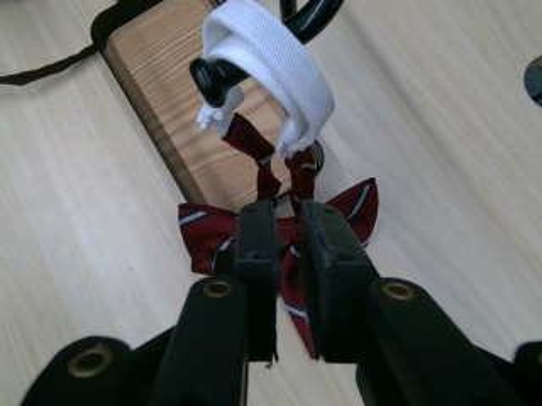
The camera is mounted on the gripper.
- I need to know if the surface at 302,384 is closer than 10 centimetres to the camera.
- no
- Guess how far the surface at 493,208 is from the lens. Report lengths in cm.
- 27.8 centimetres
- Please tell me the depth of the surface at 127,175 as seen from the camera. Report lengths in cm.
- 28.6 centimetres
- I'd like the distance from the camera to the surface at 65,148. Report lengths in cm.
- 29.1 centimetres
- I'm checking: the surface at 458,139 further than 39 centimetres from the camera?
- no
